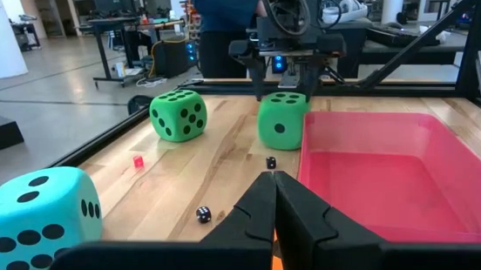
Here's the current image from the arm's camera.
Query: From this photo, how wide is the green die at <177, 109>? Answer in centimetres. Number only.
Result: 11
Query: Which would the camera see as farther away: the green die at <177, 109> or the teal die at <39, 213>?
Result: green die
